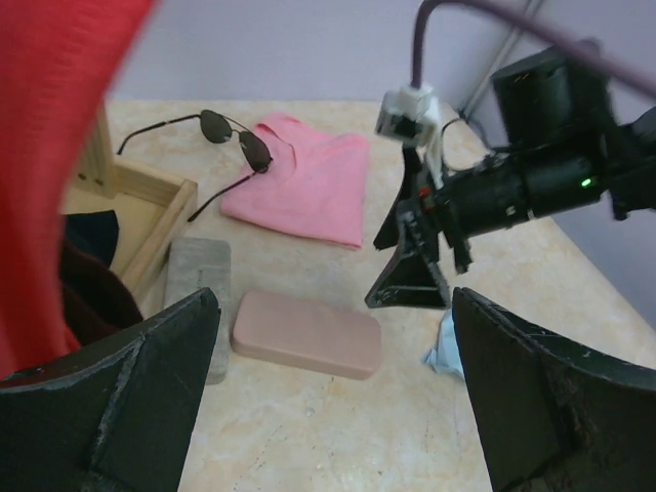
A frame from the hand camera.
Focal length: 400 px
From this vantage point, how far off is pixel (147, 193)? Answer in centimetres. 49.3 centimetres.
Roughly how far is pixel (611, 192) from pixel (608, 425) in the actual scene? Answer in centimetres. 25.9 centimetres.
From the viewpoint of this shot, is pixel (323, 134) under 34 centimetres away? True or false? False.
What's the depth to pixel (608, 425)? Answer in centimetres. 6.3 centimetres.
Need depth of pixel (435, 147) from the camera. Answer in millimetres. 309 millimetres.
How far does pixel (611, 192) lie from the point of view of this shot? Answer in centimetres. 26.8 centimetres.
